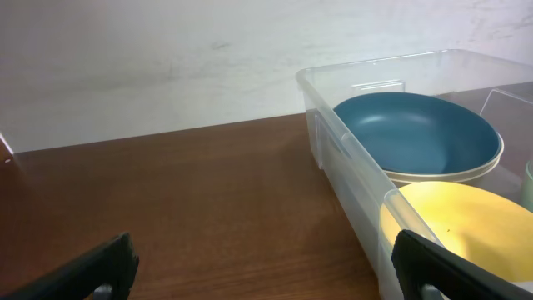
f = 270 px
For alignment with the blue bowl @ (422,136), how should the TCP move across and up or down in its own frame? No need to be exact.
Move the gripper 236 millimetres to the right and 87 millimetres down.
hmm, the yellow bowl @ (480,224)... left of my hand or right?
I'd say right.
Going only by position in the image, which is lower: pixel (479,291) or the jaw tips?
Pixel (479,291) is lower in the image.
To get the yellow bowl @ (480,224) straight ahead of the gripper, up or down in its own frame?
Shift down.
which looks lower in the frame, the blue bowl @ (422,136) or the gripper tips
In the frame, the gripper tips appear lower than the blue bowl @ (422,136).
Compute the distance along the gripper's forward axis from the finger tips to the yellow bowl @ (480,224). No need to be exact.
122 millimetres or so.
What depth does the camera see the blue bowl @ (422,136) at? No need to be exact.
Depth: 407 millimetres.
